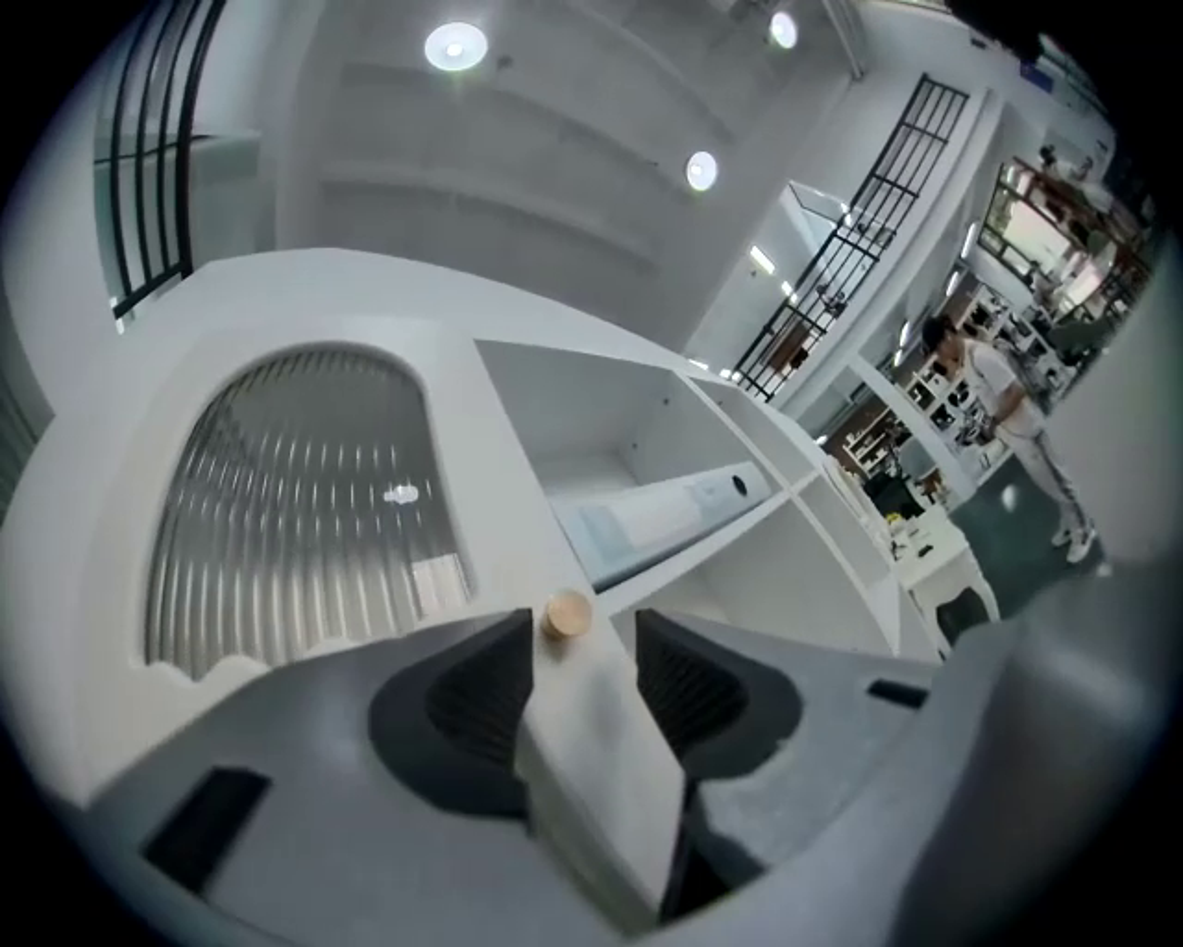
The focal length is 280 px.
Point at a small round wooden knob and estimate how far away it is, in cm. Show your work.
Pixel: (568, 609)
Edge pixels: (566, 590), (566, 639)
Size in pixels = 639 - 590 = 49 px
Actual size ≈ 2.2 cm
Distance = focal length × actual size / size in pixels = 280 × 2.2 / 49 = 12.6 cm
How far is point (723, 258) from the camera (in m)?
3.918
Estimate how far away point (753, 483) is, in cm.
32.6
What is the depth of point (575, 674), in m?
0.113
